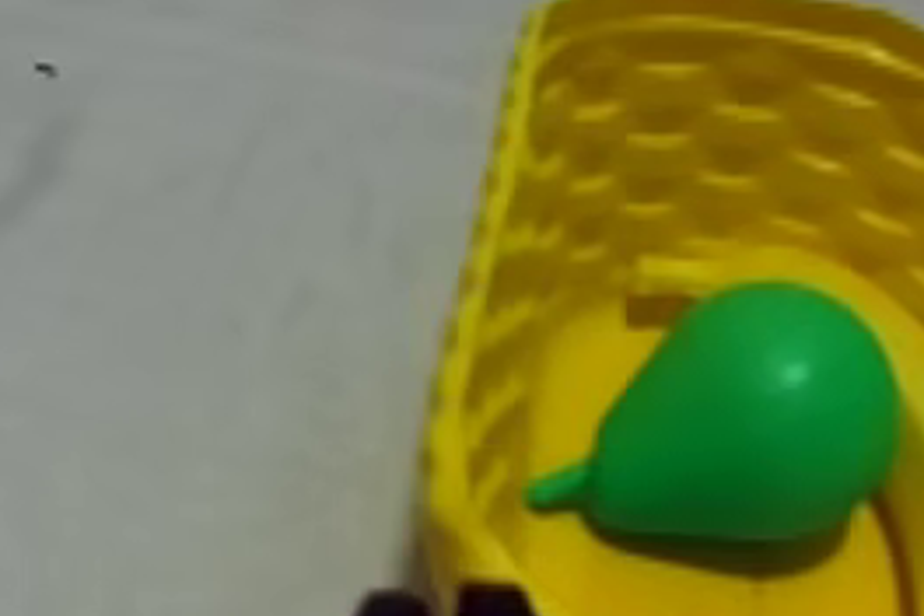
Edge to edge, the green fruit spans 7.3 cm.
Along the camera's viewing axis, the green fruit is 31.5 cm out.
